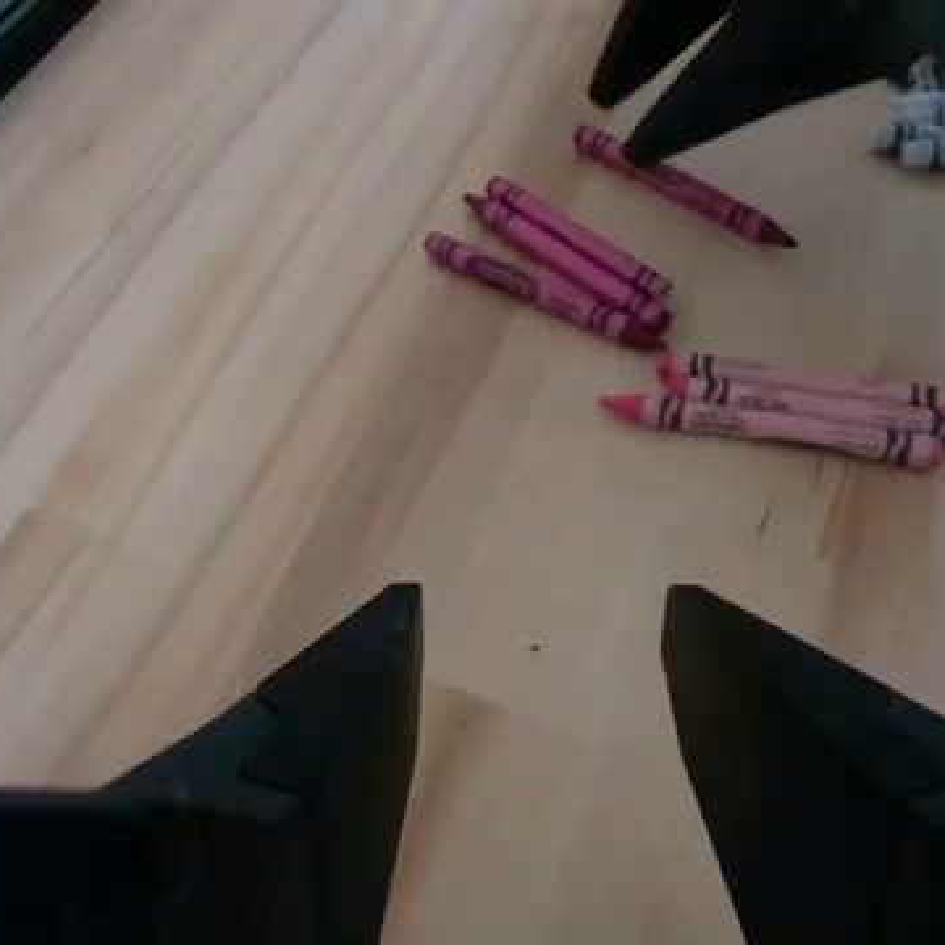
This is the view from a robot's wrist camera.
(1) If the magenta crayon at (x=662, y=179) were shoved to the left across the picture, would it head toward the edge or the middle?
Solution: The middle.
(2) After a vertical cut through the gripper's center, which piece, right or left, should I keep to get rid of the magenta crayon at (x=662, y=179)?
Solution: Left.
